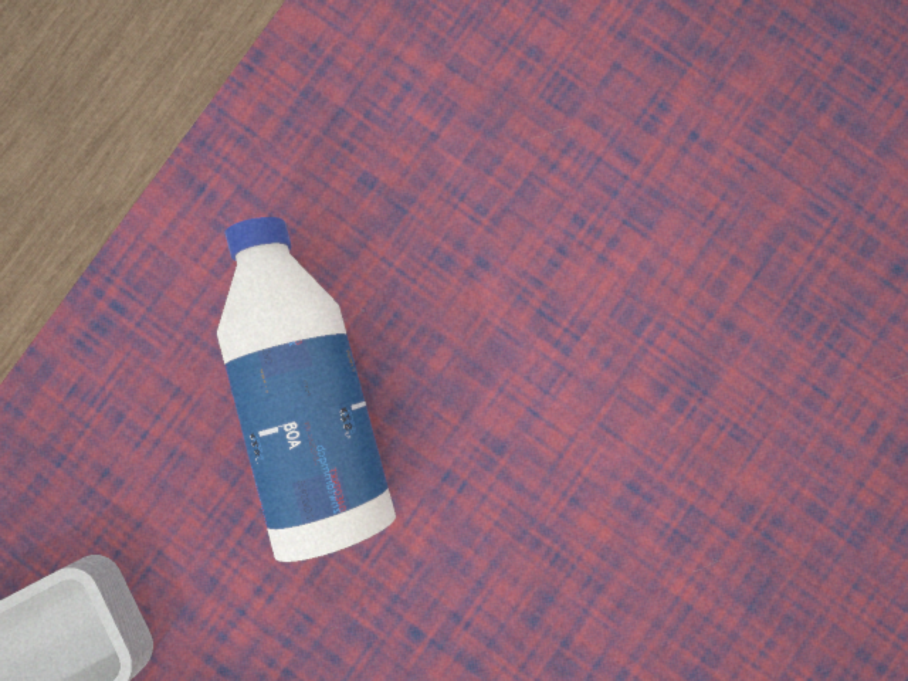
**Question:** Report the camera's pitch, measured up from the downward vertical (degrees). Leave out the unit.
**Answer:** 3

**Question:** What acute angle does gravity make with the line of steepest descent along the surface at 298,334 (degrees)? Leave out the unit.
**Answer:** 62

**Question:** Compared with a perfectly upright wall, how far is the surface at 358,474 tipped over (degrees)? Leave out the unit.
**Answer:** 41

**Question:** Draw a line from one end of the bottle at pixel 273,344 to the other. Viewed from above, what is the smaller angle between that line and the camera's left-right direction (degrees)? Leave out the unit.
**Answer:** 74

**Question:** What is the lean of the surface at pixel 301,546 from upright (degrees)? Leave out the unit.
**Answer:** 73

